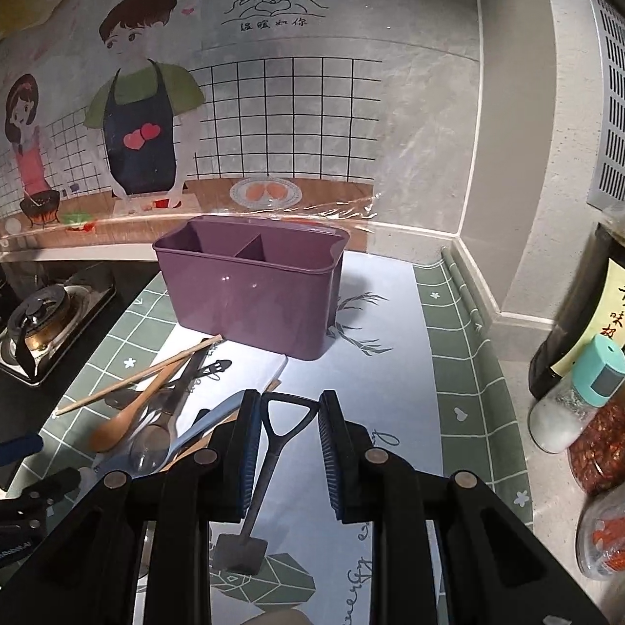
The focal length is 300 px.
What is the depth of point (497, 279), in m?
0.282
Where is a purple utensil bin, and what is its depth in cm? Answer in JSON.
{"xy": [256, 282], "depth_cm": 25.6}
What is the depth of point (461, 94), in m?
0.272
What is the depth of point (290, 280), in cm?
24.2
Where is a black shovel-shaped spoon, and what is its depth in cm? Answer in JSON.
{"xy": [240, 553], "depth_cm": 16.3}
